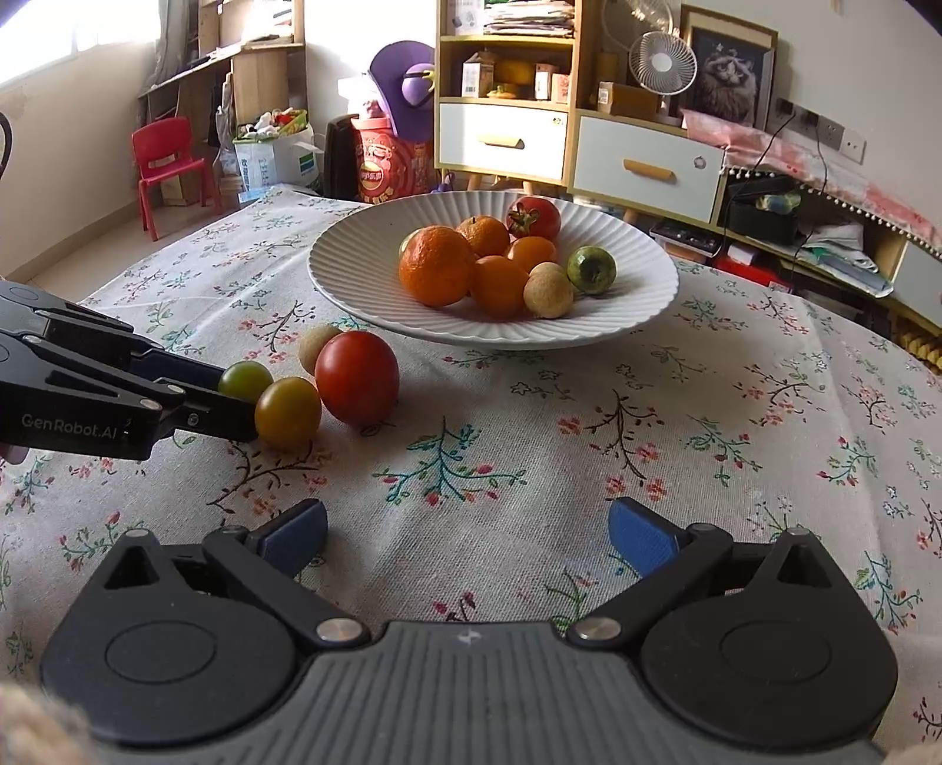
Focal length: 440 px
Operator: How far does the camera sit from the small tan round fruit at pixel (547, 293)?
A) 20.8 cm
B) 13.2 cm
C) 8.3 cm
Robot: A
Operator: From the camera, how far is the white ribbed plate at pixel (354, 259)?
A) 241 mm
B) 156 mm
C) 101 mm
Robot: A
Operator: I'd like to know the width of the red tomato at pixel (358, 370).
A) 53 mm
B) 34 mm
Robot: B
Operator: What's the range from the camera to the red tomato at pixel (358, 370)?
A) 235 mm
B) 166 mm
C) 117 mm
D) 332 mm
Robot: B
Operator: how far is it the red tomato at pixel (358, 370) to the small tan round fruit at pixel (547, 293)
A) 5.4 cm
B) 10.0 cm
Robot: B
